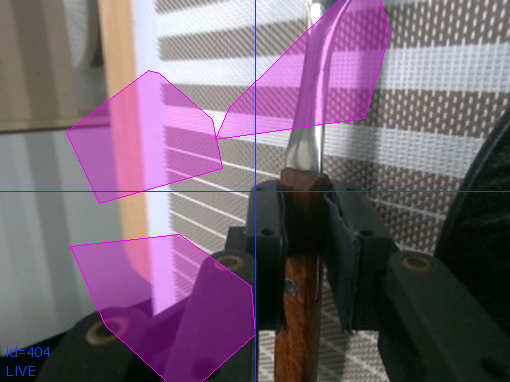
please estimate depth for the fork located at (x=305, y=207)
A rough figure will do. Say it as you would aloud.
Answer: nine centimetres
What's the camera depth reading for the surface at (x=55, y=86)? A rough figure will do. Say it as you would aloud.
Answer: one hundred nine centimetres
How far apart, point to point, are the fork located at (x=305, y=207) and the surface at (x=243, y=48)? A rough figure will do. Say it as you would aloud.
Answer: eight centimetres
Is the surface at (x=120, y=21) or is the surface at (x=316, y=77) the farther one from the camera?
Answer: the surface at (x=120, y=21)
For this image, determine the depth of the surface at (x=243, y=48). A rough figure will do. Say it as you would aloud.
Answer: fourteen centimetres
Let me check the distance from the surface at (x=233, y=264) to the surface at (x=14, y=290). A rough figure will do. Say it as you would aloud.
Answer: one hundred twenty-eight centimetres
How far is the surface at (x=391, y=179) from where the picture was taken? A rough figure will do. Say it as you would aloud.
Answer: ten centimetres
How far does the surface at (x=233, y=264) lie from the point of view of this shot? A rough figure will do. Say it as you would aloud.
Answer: seven centimetres
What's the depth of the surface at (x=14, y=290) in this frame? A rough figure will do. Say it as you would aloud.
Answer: one hundred eight centimetres
